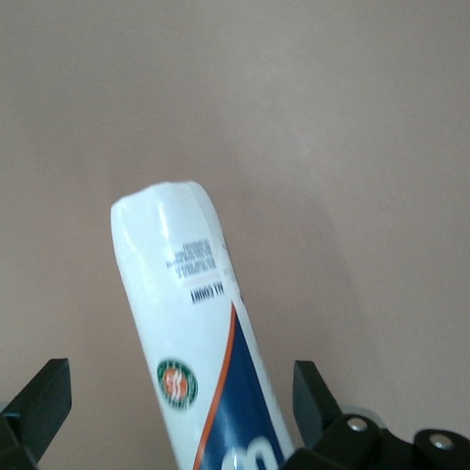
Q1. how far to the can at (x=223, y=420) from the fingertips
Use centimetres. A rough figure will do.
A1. 7 centimetres from the fingertips.

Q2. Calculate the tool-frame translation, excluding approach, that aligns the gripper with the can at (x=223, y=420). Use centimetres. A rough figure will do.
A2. It's 2 centimetres right and 5 centimetres down.

